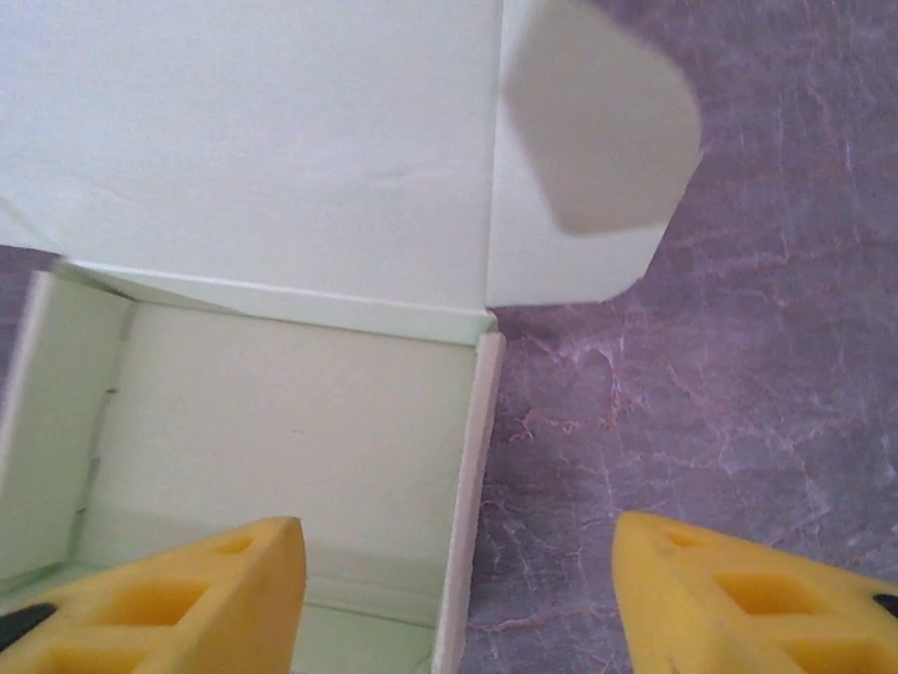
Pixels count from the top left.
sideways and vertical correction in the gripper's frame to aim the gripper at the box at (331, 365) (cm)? Shift 4.7cm to the left and 2.9cm down.
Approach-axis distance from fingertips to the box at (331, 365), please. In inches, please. I'd say 4.4in.
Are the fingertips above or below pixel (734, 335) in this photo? The fingertips appear below pixel (734, 335) in the photo.
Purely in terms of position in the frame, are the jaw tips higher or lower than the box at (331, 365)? In the frame, the jaw tips appear lower than the box at (331, 365).
